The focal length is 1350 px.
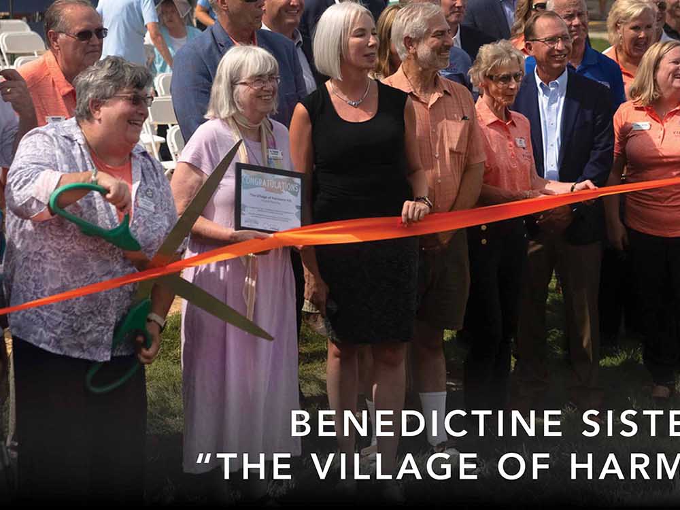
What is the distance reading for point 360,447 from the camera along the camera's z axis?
6.49m

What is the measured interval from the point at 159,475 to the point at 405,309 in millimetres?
1354

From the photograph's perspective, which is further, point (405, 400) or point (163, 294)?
point (405, 400)

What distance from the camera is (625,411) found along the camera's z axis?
23.9ft

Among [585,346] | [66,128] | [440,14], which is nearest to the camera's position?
[66,128]

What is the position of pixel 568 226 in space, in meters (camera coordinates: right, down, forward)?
(1.21, -0.15, 7.15)

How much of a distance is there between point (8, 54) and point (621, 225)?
893 centimetres

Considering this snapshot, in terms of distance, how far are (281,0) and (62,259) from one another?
2659 mm

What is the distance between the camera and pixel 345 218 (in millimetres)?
5829

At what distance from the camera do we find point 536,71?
23.4 feet

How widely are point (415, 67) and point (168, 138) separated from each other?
4.61 meters

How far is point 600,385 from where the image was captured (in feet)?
24.6

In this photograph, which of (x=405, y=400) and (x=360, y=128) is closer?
(x=360, y=128)

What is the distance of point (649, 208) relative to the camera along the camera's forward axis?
7.19 meters

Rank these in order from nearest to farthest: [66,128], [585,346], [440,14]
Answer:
[66,128]
[440,14]
[585,346]

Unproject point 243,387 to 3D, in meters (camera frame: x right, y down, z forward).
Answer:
(-0.41, 0.56, 5.67)

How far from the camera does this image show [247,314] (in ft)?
18.5

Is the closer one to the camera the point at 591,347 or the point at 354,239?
the point at 354,239

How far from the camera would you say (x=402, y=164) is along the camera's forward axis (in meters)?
5.90

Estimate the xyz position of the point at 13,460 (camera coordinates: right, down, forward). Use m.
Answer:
(-1.50, 0.95, 6.18)

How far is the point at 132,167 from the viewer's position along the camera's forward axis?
5130 millimetres

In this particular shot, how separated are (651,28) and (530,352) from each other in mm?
2131

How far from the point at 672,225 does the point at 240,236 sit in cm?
273
